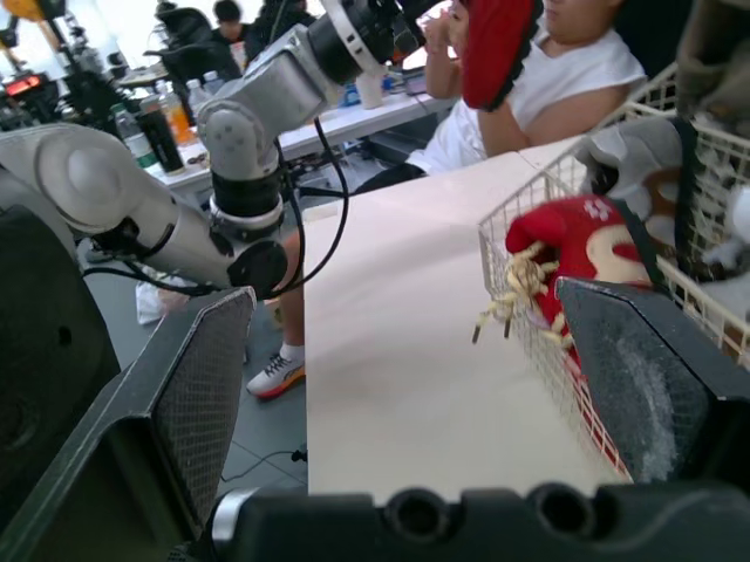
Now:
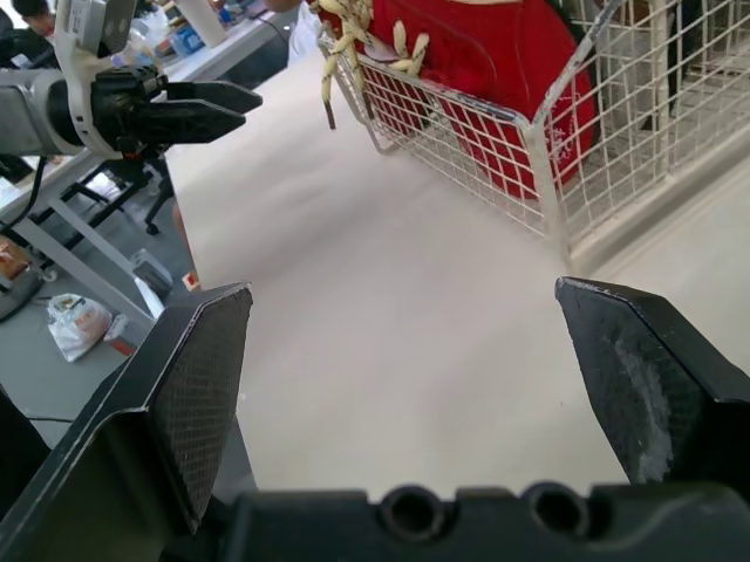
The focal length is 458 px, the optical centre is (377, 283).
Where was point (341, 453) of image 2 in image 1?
out of view
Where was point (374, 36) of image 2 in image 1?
[538, 306]
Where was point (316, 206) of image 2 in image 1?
[426, 352]
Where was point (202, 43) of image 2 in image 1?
[358, 101]
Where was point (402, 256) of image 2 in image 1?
[490, 449]
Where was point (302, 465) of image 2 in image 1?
out of view
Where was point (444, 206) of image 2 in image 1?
[539, 415]
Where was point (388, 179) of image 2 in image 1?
[496, 357]
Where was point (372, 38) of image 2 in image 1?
[536, 307]
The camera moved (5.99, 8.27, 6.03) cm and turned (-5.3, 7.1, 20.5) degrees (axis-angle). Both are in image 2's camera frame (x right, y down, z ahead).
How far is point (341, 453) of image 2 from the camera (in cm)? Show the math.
Same point in image 1: out of view, so can't triangulate
Depth ≈ 22.6 cm
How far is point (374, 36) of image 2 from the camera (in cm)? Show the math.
Same point in image 1: (538, 306)
Lens distortion: small
With the camera's turn undone = (538, 306) rotated by (5.3, -7.1, -20.5) degrees = (469, 218)
Shift in y = 218 - 36 = 182 px
Pixels from centre = 218 - 283 = -65 px
Depth = (focal length · move down - pixels from centre · move ahead) / shift = (458 · 8.27 - (-65) · 6.03) / 182 = (3787.66 - (-391.95)) / 182 = 4179.61 / 182 = 23.0 cm
